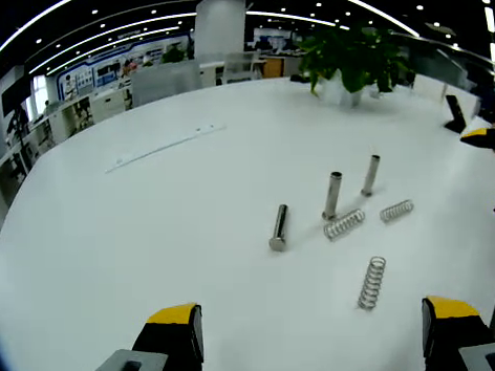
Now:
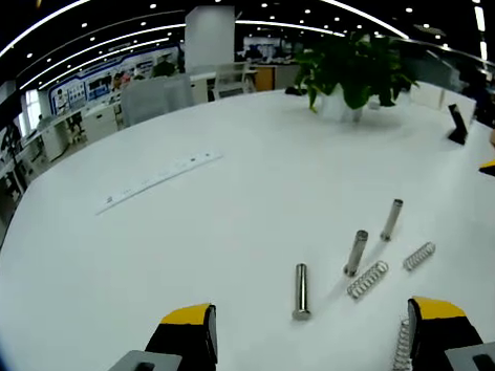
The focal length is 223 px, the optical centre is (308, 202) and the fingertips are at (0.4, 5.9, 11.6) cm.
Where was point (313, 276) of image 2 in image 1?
[293, 216]
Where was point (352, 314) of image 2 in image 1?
[327, 252]
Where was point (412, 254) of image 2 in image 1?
[389, 207]
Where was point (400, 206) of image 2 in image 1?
[377, 162]
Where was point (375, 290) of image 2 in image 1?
[351, 235]
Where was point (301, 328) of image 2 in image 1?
[276, 257]
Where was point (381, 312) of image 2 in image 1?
[354, 254]
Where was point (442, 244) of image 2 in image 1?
[421, 206]
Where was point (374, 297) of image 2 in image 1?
[349, 240]
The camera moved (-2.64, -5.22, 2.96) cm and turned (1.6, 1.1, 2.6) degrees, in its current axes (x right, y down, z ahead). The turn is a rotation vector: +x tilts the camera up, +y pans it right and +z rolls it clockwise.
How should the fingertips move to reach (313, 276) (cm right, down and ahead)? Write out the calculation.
Match in image 1: (293, 216)
Lens distortion: small
Without the rotation = (293, 216) rotated by (-1.6, -1.1, -2.6) degrees = (289, 223)
Parallax in y = 223 - 276 = -53 px
Pixels from centre = 223 - 202 = 21 px
Depth = (focal length * move down - pixels from centre * move ahead) / parallax = (223 * (-5.22) - 21 * 2.96) / (-53) = (-1164.06 - 62.16) / (-53) = -1226.22 / (-53) = 23.1 cm
Right of the camera ~ 0.5 cm
Down from the camera ~ 8.0 cm
From the fingertips = (right, down, depth) - fingertips = (0.5, 8.0, 23.1) - (0.4, 5.9, 11.6) = (0.1, 2.1, 11.5) cm
If I closed now, would that point be between the fingertips? no
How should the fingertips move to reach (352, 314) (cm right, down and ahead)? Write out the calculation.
Match in image 1: (327, 252)
Lens distortion: too large to triangulate
Depth ~ 19.2 cm
Right of the camera ~ 4.2 cm
Down from the camera ~ 10.9 cm
From the fingertips = (right, down, depth) - fingertips = (4.2, 10.9, 19.2) - (0.4, 5.9, 11.6) = (3.8, 5.0, 7.6) cm
If I closed now, would that point be between the fingertips? no
